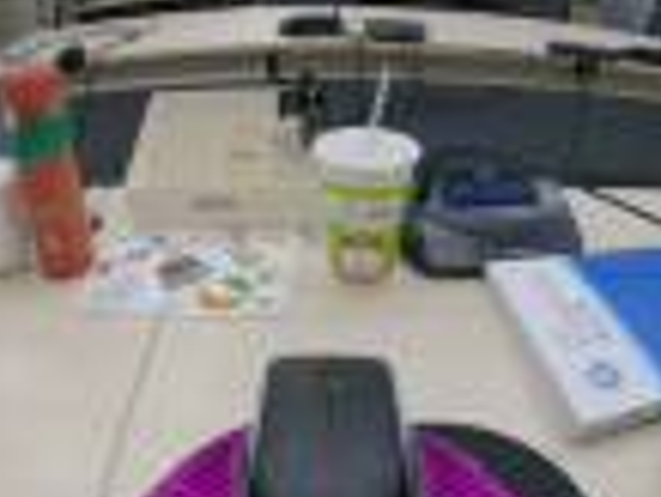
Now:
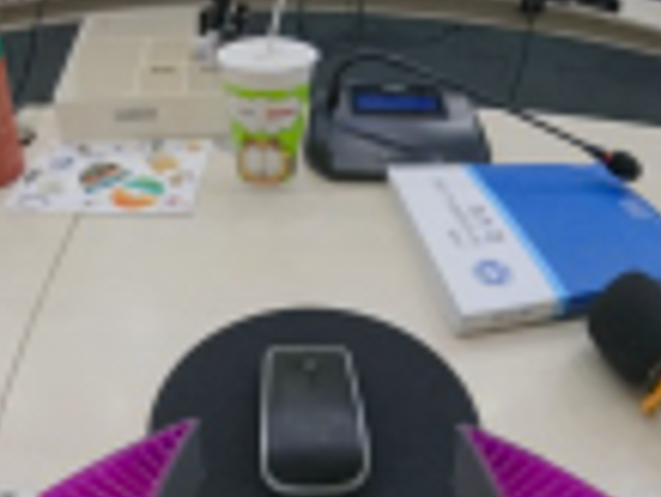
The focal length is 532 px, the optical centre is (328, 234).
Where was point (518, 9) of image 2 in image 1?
[573, 70]
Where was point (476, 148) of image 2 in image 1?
[567, 236]
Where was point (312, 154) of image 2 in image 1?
[408, 250]
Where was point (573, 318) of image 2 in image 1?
out of view
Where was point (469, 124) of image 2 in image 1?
[560, 211]
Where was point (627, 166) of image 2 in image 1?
out of view
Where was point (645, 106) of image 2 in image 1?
out of view
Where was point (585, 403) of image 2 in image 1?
out of view
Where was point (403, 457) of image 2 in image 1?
out of view
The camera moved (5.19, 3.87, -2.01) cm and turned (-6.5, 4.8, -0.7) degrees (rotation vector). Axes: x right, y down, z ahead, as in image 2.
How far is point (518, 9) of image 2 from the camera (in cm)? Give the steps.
Same point in image 1: (573, 70)
Lens distortion: too large to triangulate
Depth by eye ≈ 158.9 cm
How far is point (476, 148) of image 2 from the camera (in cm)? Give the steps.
Same point in image 1: (567, 236)
Lens distortion: too large to triangulate
Depth by eye ≈ 58.1 cm
